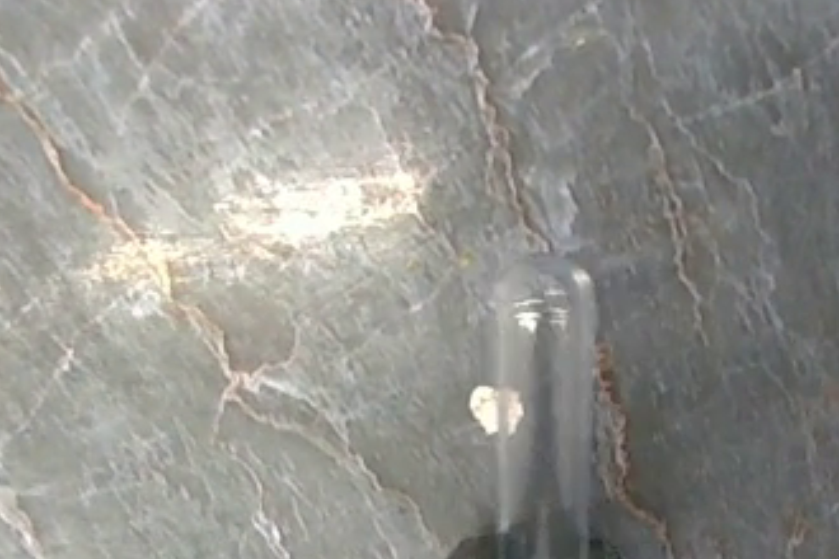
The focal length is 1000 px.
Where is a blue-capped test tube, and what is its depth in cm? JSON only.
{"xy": [545, 296], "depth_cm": 13.3}
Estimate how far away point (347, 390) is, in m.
0.140
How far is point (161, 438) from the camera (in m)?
0.144
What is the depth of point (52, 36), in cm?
11.9
